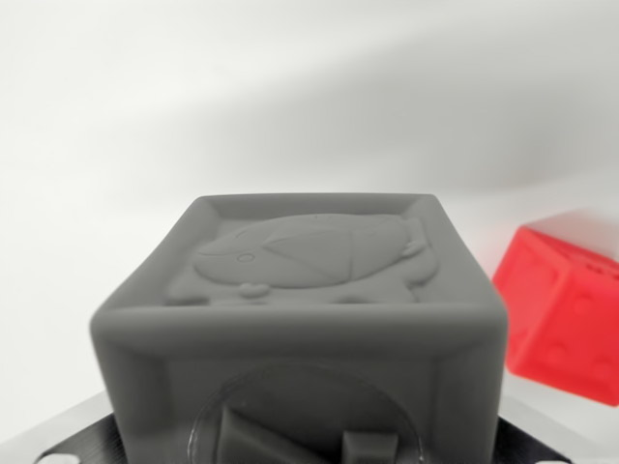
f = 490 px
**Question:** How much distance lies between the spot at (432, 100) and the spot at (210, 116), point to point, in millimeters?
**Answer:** about 105 millimeters

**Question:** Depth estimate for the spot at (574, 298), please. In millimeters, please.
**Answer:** about 203 millimeters

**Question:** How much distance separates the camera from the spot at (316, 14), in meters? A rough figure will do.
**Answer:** about 0.22 meters

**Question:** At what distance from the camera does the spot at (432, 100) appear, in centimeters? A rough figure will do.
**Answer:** about 23 centimeters

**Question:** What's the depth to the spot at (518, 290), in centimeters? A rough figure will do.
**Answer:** about 23 centimeters

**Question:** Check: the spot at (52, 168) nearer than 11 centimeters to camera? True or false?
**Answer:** false

